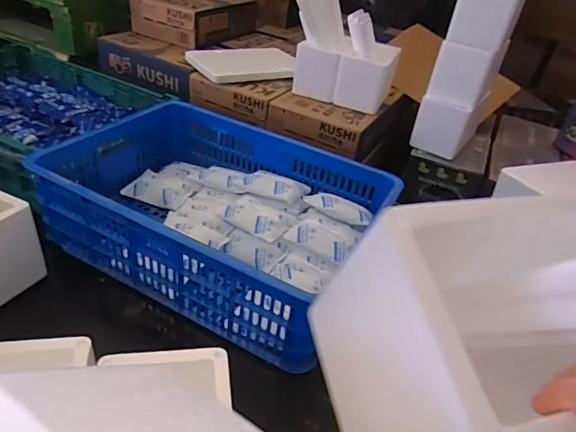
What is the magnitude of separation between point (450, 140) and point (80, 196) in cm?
84.1

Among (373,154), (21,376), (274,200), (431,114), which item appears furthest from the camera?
(373,154)

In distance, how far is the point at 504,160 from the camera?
44.96 inches

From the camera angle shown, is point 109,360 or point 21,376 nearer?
point 21,376

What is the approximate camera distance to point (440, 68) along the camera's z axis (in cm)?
101.6

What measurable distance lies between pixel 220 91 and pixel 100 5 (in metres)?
0.586

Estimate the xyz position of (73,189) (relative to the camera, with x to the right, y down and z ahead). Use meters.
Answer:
(-0.355, -0.043, 0.709)

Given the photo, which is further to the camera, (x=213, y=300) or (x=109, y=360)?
(x=213, y=300)

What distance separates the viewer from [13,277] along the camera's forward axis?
2.345 feet

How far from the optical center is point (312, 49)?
1108 mm

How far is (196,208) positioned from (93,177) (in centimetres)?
22.0

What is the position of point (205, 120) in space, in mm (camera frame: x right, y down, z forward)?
(-195, -224, 1007)

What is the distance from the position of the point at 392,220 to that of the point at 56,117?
3.630ft

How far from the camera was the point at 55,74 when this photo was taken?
1223 mm

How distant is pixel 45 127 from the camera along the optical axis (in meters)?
1.089

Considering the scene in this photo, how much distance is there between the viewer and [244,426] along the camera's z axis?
26.1 centimetres

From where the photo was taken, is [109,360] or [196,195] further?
[196,195]

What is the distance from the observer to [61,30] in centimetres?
136.3

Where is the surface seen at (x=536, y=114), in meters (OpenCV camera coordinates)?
(0.890, -0.362, 1.530)

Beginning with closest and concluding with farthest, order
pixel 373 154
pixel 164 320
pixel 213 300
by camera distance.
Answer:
pixel 213 300, pixel 164 320, pixel 373 154

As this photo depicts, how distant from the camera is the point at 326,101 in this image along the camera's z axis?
117.1 centimetres

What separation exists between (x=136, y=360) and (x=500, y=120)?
4.214ft

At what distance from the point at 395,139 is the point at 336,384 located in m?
1.109
